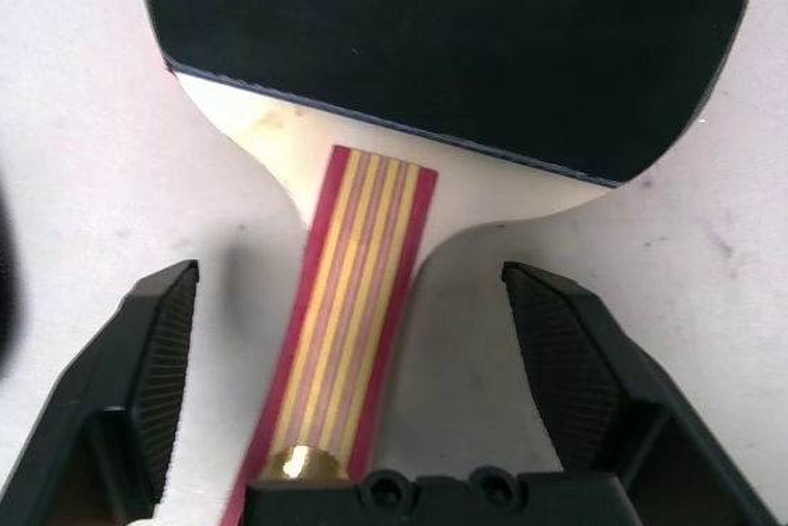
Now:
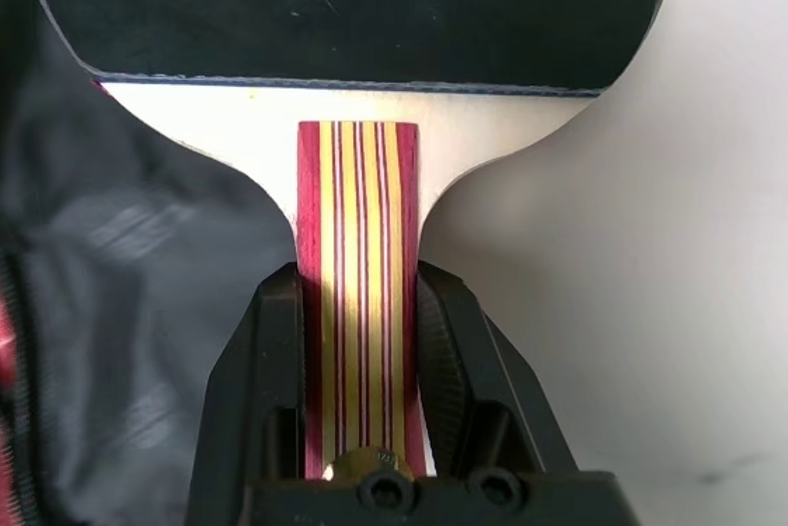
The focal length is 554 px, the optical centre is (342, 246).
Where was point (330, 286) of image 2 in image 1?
moved
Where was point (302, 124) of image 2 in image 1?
moved
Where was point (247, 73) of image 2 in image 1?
moved
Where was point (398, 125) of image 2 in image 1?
moved
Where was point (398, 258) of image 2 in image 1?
moved
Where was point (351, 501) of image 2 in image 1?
on the gripper
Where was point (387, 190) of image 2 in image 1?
moved
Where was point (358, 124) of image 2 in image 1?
moved
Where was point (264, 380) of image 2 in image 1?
on the gripper
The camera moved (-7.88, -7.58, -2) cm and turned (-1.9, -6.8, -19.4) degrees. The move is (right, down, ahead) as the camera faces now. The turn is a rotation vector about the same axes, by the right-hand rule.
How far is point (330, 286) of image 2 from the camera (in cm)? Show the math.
Same point in image 1: it moved, so can't triangulate
Depth by eye ≈ 12.6 cm
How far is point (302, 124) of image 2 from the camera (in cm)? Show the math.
Same point in image 1: it moved, so can't triangulate
Depth by eye ≈ 12.8 cm
